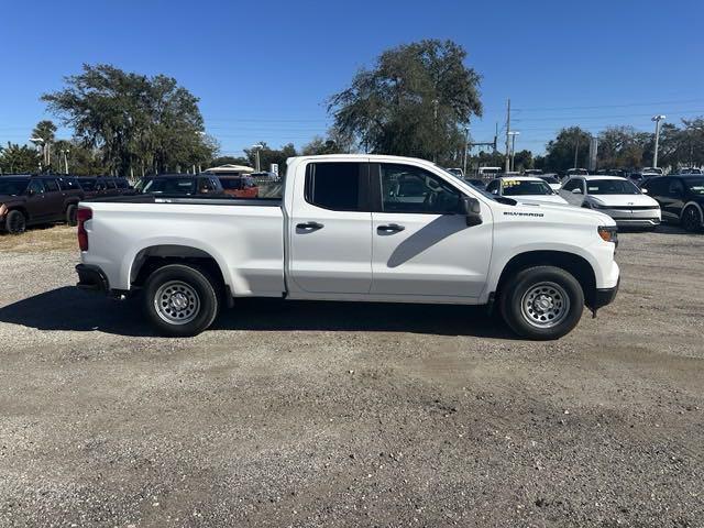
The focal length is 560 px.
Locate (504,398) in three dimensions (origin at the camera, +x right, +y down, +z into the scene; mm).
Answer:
(1225, 1083, 4508)

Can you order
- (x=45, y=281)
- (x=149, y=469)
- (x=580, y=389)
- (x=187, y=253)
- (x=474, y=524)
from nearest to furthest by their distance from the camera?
(x=474, y=524) < (x=149, y=469) < (x=580, y=389) < (x=187, y=253) < (x=45, y=281)

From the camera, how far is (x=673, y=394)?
459 cm

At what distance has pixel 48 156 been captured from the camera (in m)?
69.1

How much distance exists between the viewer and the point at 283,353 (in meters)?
5.53

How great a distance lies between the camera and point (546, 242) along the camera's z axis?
564 centimetres

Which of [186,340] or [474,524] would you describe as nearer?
[474,524]

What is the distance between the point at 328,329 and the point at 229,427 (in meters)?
2.37

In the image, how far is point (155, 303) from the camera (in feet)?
19.4

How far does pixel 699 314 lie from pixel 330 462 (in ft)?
18.7

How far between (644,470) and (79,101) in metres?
50.7

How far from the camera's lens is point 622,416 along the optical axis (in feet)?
13.7

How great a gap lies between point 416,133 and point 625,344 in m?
39.5

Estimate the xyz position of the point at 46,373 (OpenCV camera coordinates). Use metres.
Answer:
(-2.75, 0.99, 5.05)

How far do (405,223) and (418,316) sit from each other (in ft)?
5.08

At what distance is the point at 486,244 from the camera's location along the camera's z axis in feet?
18.6

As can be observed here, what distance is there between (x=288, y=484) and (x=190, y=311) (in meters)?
3.08

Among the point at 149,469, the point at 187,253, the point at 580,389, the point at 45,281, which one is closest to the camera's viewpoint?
the point at 149,469

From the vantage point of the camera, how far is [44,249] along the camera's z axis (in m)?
13.1

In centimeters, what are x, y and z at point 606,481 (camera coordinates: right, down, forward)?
(152, 129, 334)

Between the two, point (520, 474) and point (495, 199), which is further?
point (495, 199)

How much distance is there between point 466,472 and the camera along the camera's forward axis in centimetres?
344

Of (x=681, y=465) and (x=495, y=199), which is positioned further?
(x=495, y=199)
